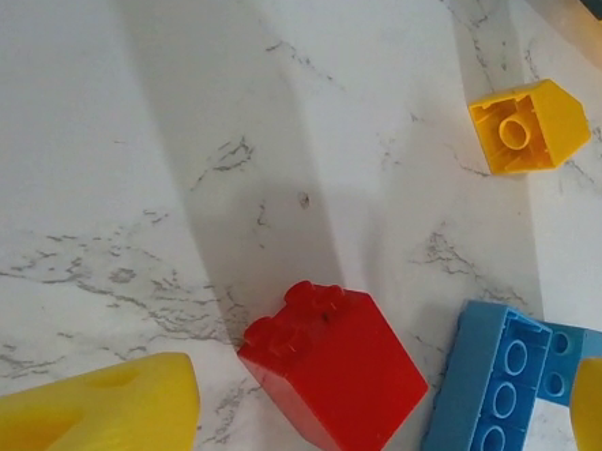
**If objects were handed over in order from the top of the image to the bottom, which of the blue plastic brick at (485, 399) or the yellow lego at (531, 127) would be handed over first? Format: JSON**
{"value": "the yellow lego"}

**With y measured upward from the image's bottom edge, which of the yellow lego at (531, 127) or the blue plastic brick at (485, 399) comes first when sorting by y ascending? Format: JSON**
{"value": "the blue plastic brick"}

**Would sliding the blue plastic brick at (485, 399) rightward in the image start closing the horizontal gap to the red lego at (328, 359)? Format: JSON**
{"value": "no"}

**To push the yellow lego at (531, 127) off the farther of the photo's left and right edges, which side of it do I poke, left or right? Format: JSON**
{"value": "right"}

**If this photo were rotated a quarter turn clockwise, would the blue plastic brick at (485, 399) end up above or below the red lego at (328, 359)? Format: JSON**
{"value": "below"}

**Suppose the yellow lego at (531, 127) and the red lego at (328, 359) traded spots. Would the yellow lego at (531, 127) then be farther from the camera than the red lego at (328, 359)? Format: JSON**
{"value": "no"}

